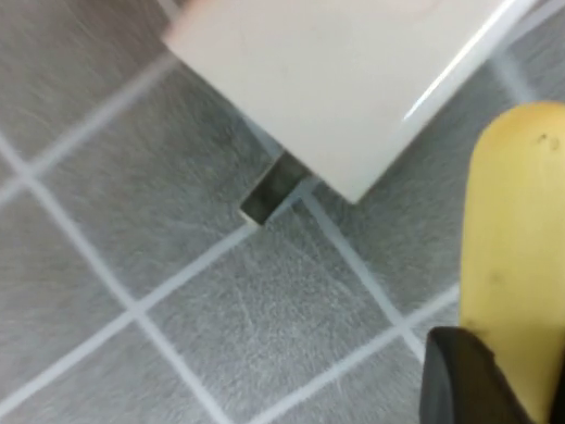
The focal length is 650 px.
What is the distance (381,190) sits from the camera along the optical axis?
0.170 meters

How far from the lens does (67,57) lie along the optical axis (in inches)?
6.55

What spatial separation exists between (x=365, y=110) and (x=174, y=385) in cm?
10.1

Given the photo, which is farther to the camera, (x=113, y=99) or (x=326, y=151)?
(x=113, y=99)

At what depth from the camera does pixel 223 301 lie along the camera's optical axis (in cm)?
17.7

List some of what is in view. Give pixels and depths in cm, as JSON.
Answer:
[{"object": "white block", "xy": [352, 47], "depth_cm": 11.7}, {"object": "yellow handle", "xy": [534, 238], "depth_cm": 10.3}]

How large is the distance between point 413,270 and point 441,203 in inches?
0.74

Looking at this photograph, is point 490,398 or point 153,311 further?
point 153,311

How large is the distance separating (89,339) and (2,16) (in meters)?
0.088

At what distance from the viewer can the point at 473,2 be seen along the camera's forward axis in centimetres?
11.5

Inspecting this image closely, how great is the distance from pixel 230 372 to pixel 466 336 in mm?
88

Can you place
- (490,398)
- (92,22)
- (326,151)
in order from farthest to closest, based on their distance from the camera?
(92,22), (326,151), (490,398)

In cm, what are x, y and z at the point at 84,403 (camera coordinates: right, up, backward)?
(-5.6, -5.4, -18.3)

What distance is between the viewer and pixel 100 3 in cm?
16.4

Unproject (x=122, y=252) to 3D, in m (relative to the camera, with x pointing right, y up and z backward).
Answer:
(-0.043, -0.011, -0.175)

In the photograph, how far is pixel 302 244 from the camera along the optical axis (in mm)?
173

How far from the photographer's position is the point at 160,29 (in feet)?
0.539

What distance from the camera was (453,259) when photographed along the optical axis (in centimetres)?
17.5
